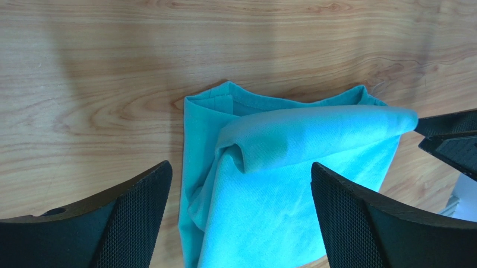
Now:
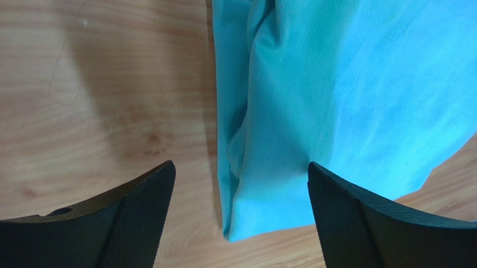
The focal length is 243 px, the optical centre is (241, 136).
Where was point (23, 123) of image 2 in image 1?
hidden
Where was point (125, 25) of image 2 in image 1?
[99, 155]
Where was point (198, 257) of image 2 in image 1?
out of view
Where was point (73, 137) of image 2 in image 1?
hidden
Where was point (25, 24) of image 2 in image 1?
[27, 167]
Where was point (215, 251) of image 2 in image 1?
out of view
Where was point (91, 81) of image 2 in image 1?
[74, 194]
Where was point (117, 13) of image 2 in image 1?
[93, 149]
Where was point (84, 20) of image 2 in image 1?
[70, 157]
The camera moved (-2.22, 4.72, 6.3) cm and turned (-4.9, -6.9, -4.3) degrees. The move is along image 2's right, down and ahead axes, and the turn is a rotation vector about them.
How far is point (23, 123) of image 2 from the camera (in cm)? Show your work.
In image 1: hidden, so can't triangulate
Estimated depth ≈ 12.6 cm
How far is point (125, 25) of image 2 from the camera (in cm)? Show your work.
In image 1: (99, 155)
Lens distortion: small
With the camera's turn undone = (99, 155) rotated by (4.9, 6.9, 4.3) degrees = (136, 125)
Disparity in y = 125 - 25 = 100 px
Pixels from centre = 125 - 136 = -11 px
Depth = (focal length × move down - pixels from centre × move ahead) / disparity = (243 × 4.72 - (-11) × 6.3) / 100 = (1146.96 - (-69.3)) / 100 = 1216.26 / 100 = 12.2 cm
